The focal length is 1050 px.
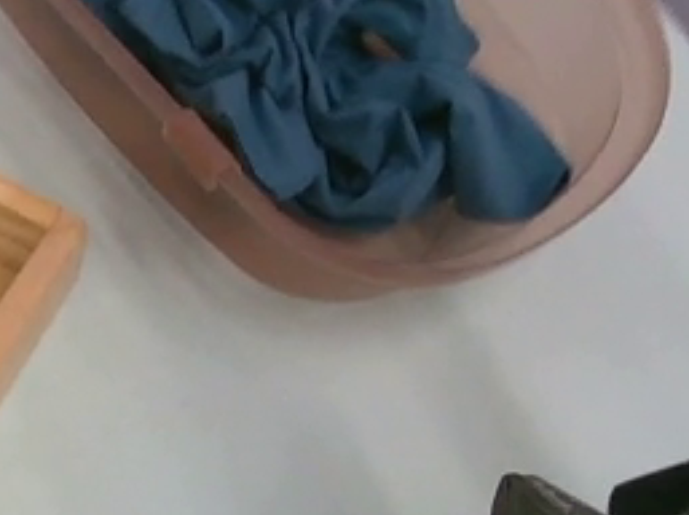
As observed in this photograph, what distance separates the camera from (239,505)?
508mm

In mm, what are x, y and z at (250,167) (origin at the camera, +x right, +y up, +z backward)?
(-50, 46, -548)

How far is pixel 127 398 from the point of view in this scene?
0.521 meters

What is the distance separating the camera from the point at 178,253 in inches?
23.12

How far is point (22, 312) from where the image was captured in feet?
1.548

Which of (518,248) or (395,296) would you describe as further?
(395,296)

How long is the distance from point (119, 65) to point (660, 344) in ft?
1.230

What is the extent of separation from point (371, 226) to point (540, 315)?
0.126 metres

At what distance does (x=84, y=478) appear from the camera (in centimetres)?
48.8

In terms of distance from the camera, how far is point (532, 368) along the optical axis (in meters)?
0.628

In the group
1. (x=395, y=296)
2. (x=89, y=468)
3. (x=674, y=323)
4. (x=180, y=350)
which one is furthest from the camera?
(x=674, y=323)

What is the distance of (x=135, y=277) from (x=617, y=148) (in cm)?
27.1

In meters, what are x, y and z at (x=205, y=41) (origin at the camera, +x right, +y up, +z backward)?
(-0.079, 0.119, -0.590)

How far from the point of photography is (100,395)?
51.7 cm

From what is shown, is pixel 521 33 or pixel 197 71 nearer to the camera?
pixel 197 71

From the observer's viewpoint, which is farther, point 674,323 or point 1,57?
point 674,323

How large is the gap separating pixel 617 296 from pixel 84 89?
1.157 ft

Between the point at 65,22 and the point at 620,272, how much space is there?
0.379m

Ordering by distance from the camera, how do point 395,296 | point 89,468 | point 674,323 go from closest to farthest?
1. point 89,468
2. point 395,296
3. point 674,323

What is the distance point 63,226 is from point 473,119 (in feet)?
0.769

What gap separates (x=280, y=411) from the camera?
1.801 ft

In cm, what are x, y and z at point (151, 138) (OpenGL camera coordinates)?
(-10.2, 6.2, -55.2)

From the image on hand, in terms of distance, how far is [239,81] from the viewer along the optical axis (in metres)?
0.588
